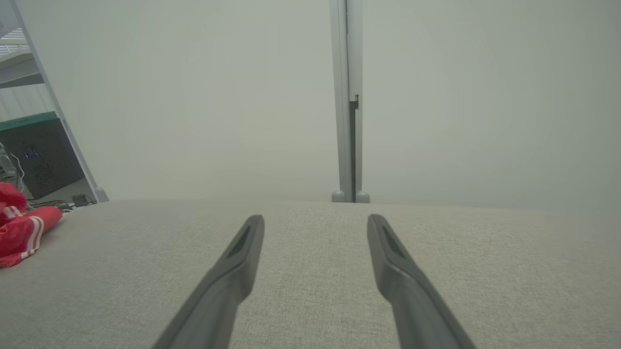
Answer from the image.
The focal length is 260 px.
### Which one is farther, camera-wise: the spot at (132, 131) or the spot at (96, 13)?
The spot at (132, 131)

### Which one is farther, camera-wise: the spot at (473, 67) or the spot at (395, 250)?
The spot at (473, 67)

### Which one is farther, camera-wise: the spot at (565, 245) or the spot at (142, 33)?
The spot at (142, 33)

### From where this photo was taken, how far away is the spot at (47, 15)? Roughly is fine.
78 centimetres

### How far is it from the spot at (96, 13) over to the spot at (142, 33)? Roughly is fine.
16 centimetres

